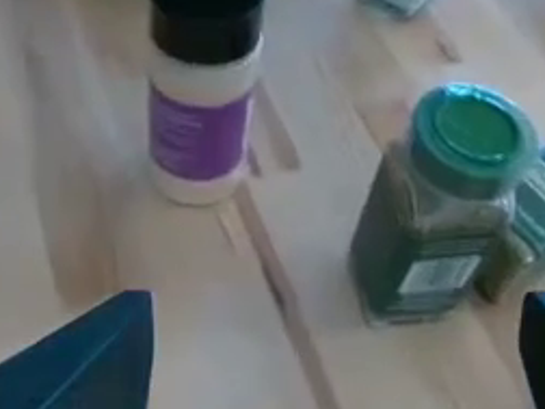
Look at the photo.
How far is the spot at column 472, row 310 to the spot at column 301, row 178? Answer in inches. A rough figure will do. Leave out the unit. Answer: 4
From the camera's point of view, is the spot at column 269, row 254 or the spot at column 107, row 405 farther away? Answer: spot at column 269, row 254
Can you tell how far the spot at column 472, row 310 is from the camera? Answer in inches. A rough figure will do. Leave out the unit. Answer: 13
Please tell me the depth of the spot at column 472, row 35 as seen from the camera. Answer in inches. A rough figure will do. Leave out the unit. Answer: 18
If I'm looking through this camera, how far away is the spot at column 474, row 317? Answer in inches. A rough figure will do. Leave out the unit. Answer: 13
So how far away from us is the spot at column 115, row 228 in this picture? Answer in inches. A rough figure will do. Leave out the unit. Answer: 13
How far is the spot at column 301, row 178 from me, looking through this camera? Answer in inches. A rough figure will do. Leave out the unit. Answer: 14
